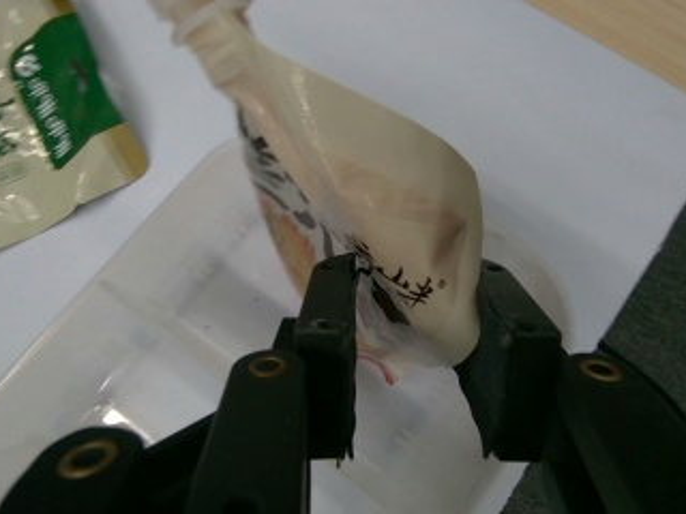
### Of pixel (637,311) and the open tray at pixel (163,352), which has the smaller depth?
the open tray at pixel (163,352)

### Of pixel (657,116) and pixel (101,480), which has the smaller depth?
pixel (101,480)

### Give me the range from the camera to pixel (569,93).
9.8 in

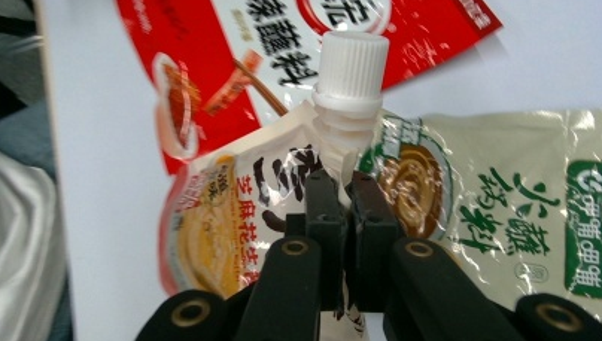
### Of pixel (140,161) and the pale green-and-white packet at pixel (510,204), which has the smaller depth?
the pale green-and-white packet at pixel (510,204)

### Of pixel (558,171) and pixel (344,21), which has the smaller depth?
pixel (558,171)

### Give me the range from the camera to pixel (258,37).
8.6 in

